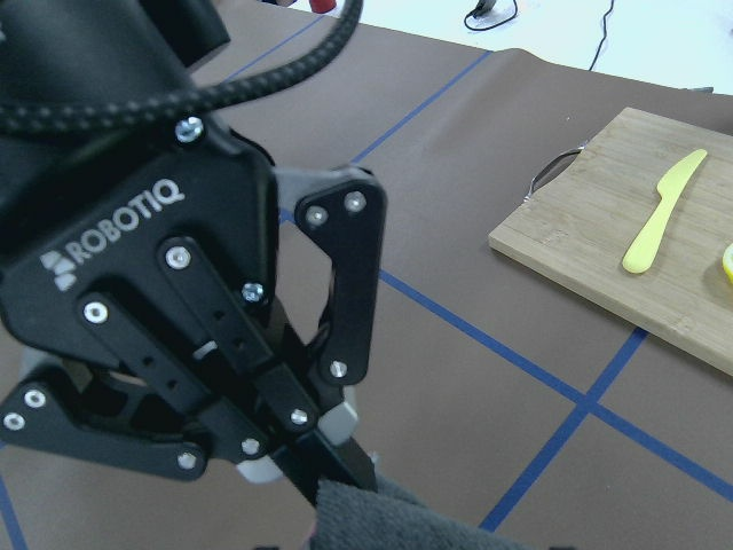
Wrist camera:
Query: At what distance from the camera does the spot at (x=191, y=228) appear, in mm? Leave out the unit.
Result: 151
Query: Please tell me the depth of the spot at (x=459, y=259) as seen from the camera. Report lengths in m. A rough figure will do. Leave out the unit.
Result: 0.53
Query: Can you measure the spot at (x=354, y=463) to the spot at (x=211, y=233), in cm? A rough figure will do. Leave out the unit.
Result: 10
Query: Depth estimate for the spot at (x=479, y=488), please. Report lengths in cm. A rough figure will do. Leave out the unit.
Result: 38
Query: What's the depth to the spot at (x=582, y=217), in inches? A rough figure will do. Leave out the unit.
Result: 20
